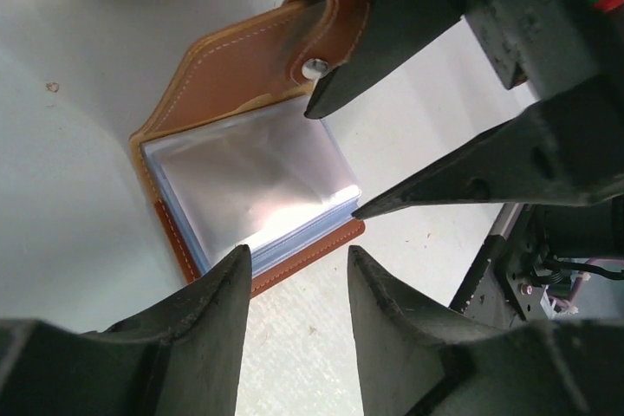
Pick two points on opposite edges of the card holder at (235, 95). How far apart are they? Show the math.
Physical size ≈ 10.3 cm
Edge pixels: (130, 143), (337, 148)
Size in pixels = sqrt((337 - 130)^2 + (148 - 143)^2) = 207 px
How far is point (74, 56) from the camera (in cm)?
14.3
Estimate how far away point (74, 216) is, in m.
0.140
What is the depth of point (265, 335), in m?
0.185
